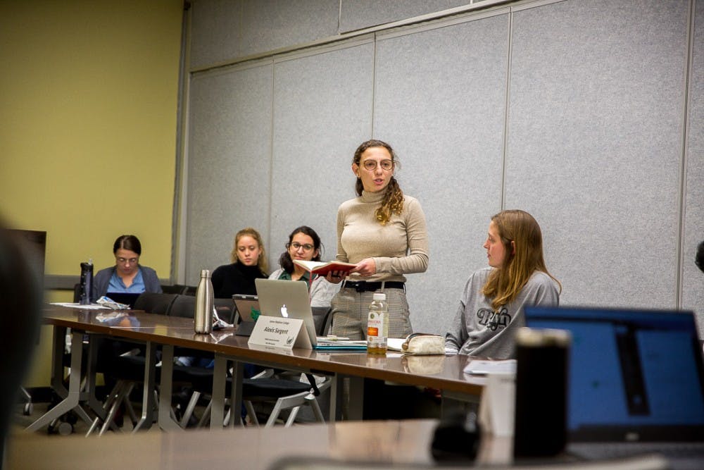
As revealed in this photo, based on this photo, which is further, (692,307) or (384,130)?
(384,130)

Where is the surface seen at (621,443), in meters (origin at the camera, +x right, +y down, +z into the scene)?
(0.42, 0.33, 1.27)

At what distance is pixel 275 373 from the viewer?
4629 mm

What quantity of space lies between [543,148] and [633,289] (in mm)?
1050

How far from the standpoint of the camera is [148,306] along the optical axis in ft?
17.7

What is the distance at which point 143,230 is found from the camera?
792 cm

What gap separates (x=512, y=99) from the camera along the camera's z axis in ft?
17.1

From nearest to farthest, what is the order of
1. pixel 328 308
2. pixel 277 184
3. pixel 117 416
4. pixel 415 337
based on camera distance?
pixel 415 337, pixel 328 308, pixel 117 416, pixel 277 184

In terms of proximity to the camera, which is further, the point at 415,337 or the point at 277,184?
the point at 277,184

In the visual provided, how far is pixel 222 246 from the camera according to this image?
299 inches

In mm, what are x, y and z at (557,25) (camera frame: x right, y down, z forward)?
(1270, -1294, 4988)

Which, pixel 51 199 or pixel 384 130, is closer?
pixel 384 130

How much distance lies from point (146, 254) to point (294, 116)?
2.22 meters

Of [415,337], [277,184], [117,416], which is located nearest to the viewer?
[415,337]

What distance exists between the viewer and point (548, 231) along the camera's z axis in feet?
16.3

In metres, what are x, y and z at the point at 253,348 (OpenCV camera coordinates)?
(-0.36, 0.41, 2.94)

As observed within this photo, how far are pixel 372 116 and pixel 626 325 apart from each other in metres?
4.98

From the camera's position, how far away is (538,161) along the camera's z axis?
504 centimetres

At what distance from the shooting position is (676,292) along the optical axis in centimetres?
435

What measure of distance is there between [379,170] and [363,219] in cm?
26

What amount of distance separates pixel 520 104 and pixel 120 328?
2.87m

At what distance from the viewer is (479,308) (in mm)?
3193

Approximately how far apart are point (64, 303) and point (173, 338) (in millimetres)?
2900
